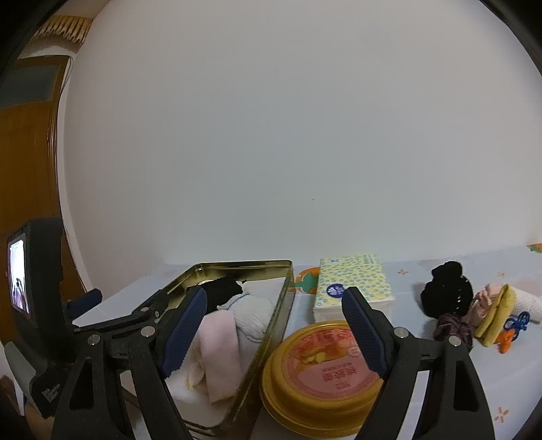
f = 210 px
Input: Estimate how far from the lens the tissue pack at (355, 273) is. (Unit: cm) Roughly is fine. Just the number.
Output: 25
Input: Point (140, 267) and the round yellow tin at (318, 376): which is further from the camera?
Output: point (140, 267)
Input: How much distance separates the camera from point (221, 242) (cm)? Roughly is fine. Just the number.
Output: 46
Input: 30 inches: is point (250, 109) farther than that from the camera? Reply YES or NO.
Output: NO
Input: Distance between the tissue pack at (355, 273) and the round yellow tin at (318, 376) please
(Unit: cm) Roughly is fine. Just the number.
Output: 16
